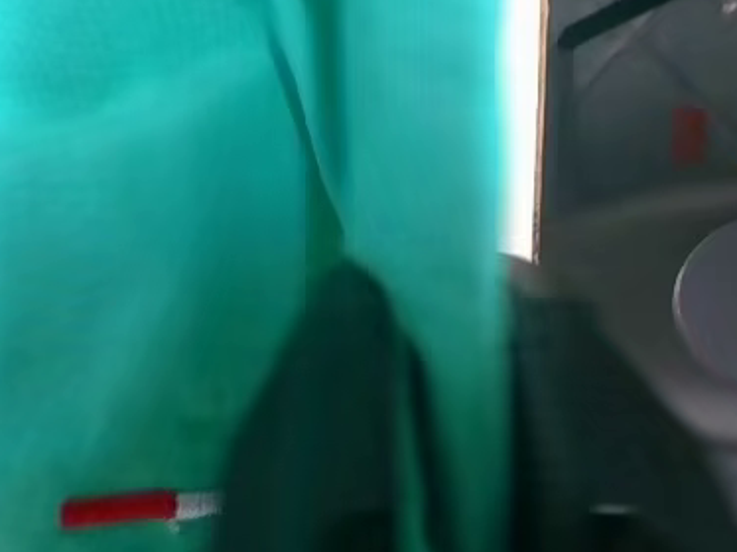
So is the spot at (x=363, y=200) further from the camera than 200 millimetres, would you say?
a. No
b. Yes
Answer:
a. No
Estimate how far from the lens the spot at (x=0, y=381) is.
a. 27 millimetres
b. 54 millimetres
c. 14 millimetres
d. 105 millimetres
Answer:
d. 105 millimetres
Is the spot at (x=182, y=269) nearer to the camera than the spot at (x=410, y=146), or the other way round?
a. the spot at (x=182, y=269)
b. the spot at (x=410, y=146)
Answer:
b. the spot at (x=410, y=146)
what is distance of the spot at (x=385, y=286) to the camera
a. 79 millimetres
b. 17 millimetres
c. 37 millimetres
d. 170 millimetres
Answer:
a. 79 millimetres
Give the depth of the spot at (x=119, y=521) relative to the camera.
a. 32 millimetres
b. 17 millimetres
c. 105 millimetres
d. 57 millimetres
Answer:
c. 105 millimetres
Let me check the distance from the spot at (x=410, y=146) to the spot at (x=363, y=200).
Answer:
9 millimetres.
